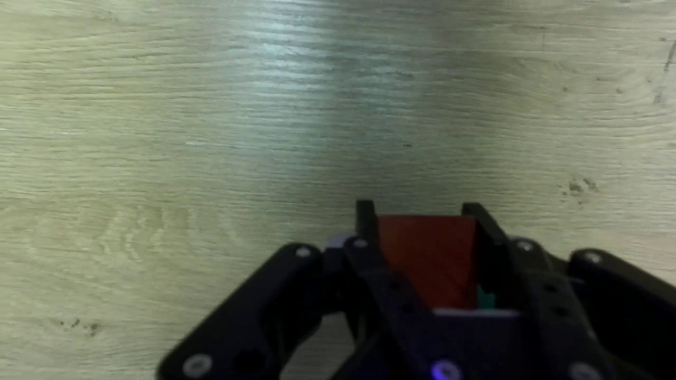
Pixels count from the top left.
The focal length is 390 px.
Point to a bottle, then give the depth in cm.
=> I don't see a bottle.
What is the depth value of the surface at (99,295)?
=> 22.5 centimetres
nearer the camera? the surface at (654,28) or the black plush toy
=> I don't see a black plush toy.
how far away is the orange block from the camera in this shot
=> 15.2 centimetres
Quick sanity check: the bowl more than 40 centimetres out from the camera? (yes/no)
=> I don't see any bowl in this image.
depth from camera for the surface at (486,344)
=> 8.6 centimetres
